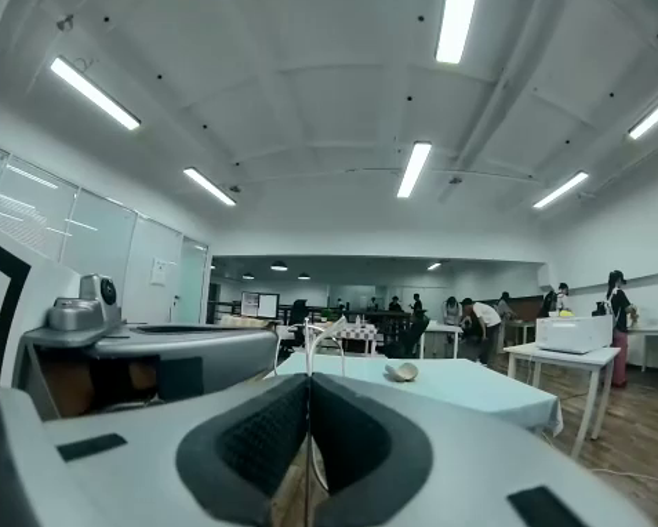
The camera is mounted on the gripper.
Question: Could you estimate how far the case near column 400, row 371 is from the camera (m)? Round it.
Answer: 0.89 m

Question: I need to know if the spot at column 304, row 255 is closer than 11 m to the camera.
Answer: yes

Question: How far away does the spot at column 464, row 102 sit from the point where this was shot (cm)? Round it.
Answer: 203 cm

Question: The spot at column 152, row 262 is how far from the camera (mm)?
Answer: 2823 mm

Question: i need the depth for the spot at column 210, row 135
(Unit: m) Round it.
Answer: 2.77 m

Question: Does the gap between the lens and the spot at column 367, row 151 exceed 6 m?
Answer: no

